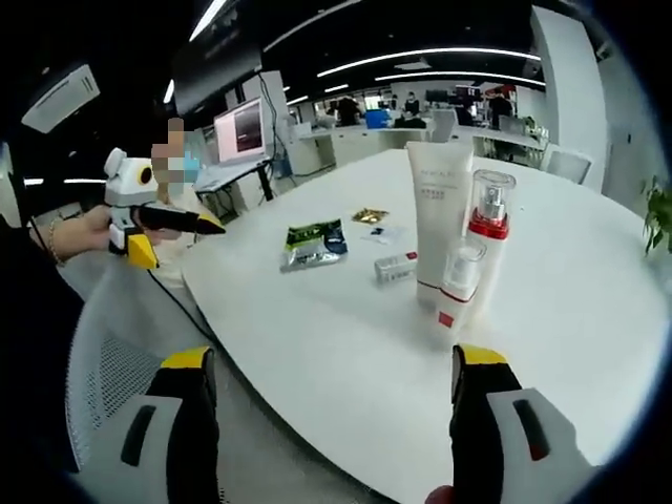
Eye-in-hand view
As far as I can tell, the spot at pixel (x=485, y=310) is 0.224 meters from the camera.
From the spot at pixel (x=485, y=310) to the spot at pixel (x=425, y=146) it is 0.206 meters.
As far as I can tell, the spot at pixel (x=393, y=120) is 2.386 meters from the camera.
The direct distance between the spot at pixel (x=247, y=259) and the spot at pixel (x=393, y=120) works out to 2.754 meters.
The camera is separated from the spot at pixel (x=401, y=358) by 0.206 meters.
The spot at pixel (x=375, y=289) lies at a distance from the spot at pixel (x=222, y=320) of about 0.233 meters.
Measured from the camera, the spot at pixel (x=247, y=259) is 0.430 meters away.
